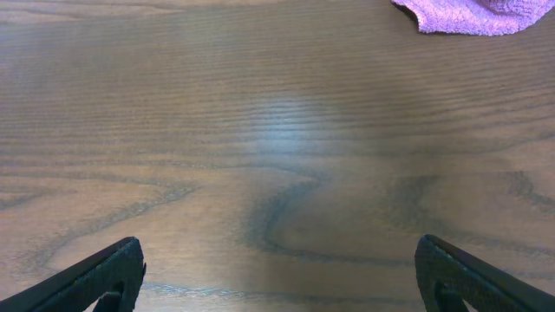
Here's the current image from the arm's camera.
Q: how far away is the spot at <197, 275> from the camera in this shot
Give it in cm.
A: 17.0 centimetres
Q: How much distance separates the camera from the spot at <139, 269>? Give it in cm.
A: 9.5 centimetres
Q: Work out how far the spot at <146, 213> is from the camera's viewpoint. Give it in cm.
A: 18.8 centimetres
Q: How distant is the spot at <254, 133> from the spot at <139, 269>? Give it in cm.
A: 13.0 centimetres
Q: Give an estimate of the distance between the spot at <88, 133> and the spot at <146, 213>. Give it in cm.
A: 8.8 centimetres
